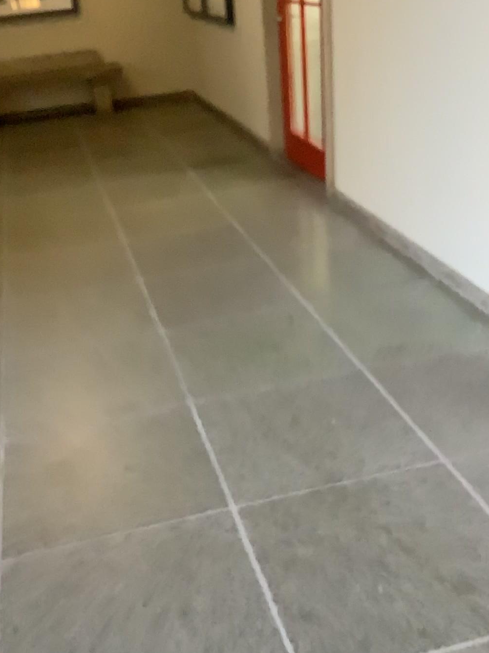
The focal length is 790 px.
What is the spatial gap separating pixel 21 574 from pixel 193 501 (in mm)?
549

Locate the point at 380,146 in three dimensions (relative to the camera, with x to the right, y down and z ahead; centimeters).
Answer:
(74, -98, 431)

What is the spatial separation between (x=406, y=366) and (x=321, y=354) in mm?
351

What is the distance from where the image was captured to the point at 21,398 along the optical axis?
3.09 m

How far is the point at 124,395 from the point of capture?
3.06m

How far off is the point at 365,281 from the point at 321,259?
39 centimetres

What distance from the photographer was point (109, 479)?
255 cm

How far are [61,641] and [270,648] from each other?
526 mm

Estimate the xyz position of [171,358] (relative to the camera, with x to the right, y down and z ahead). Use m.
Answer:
(-0.31, 0.14, 3.32)

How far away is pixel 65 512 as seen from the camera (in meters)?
2.41

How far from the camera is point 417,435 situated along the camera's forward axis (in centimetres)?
264

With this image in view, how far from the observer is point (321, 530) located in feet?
7.36

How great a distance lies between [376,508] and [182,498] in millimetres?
597

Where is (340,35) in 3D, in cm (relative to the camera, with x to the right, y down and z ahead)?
(56, -170, 467)

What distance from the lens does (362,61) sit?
4.40 metres

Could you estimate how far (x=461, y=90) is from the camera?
11.0 feet

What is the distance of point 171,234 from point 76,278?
2.50 feet

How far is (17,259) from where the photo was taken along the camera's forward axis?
182 inches
